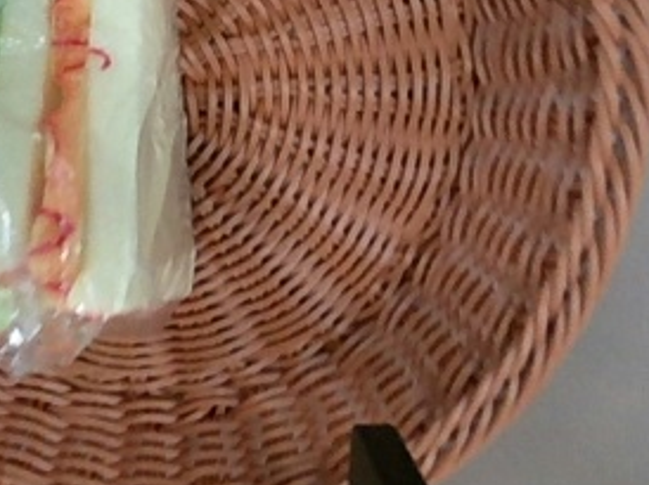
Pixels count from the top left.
So how far away from us is the basket at [479, 46] in this picture?
281 mm
I'd like to know the distance between the basket at [479, 46] and the sandwich at [55, 119].
140 mm
Range to the sandwich at [55, 119]?
194 mm
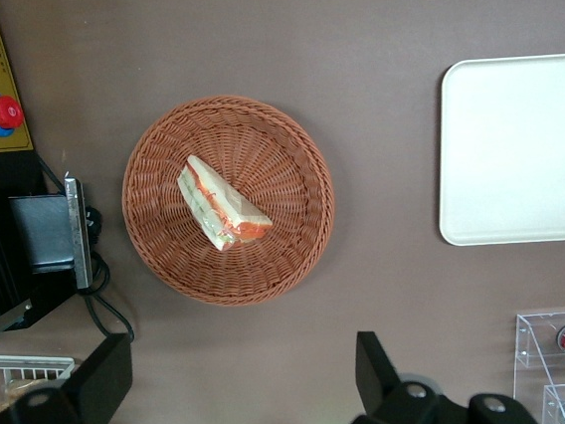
So how far away from us is the sandwich at [220, 204] in this picture?
479 mm
I'd like to know the distance between the sandwich at [220, 204] and the cream-beige tray at [530, 143].
447 mm
Range to the round reddish-brown basket at [291, 164]?
555 mm
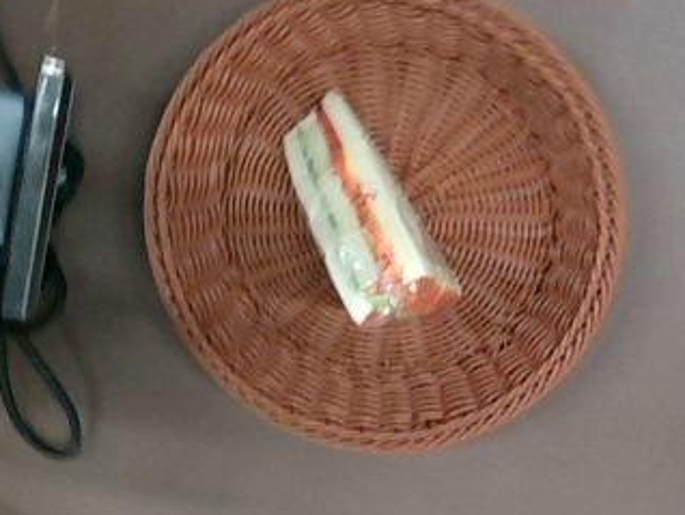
So how far away from us is the basket at [386, 214] in this picture?
459 mm
I'd like to know the distance between pixel [324, 328] and the basket at [386, 214].
140 mm
Range to pixel [457, 98]?
524 mm
